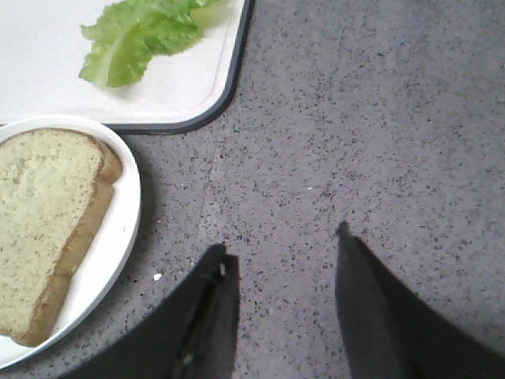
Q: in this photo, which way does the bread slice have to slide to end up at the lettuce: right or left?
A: right
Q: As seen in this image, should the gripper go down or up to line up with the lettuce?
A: up
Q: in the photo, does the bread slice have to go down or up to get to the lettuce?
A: up
